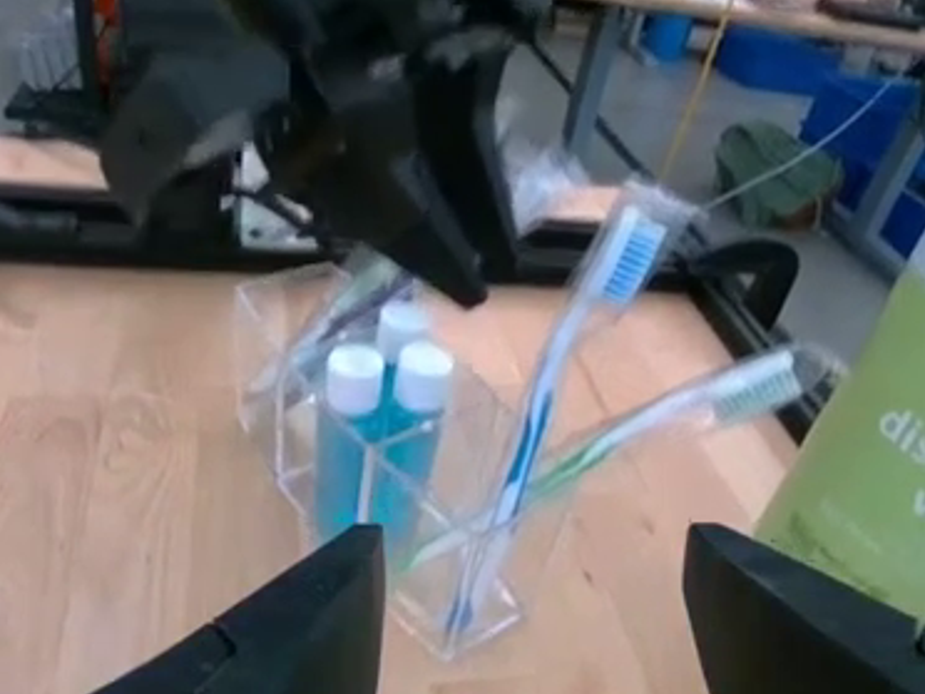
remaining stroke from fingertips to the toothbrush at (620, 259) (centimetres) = 14.8
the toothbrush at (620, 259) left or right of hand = right
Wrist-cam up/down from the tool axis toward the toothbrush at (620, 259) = up
